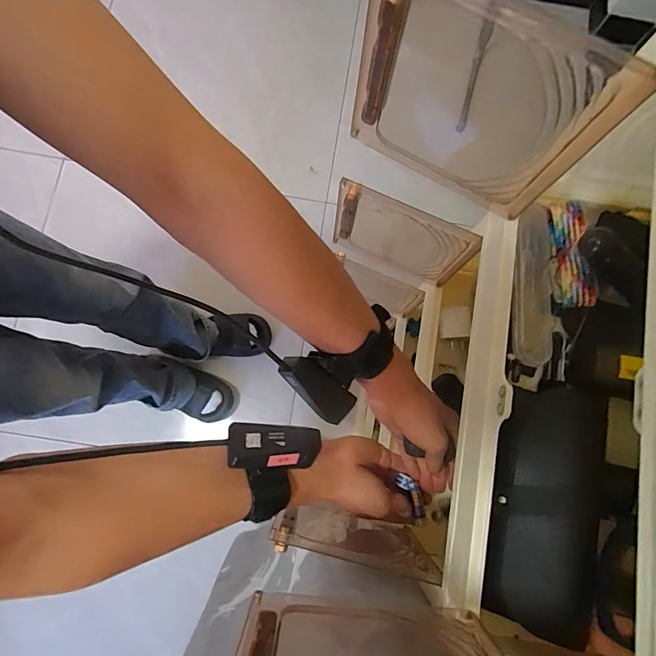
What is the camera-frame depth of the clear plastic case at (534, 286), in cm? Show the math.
Opposite edges: (534, 204), (534, 368)
Real span across the view ~ 13.5 cm
Apparent span = 368 - 204 = 164 px
Focal length ~ 410 px
Distance from the camera = focal length * real span / apparent span = 410 * 13.5 / 164 = 33.8 cm
